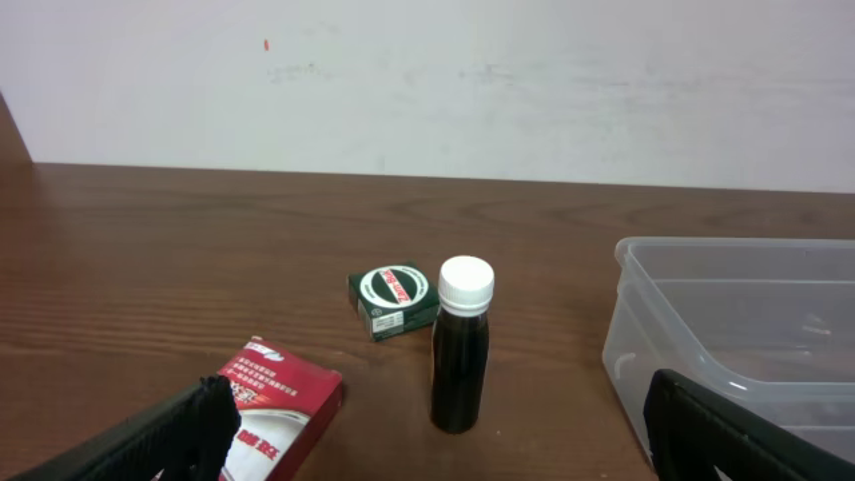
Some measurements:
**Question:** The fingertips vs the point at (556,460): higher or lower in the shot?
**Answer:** higher

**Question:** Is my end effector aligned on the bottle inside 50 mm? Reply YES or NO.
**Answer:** NO

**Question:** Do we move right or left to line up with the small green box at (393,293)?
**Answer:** left

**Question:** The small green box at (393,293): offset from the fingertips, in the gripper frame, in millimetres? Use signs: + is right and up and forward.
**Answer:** -30, -120, 226

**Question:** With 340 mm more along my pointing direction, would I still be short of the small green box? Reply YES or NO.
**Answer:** NO

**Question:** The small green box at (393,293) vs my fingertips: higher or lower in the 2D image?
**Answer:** higher

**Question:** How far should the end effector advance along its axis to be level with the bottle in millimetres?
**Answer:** 119

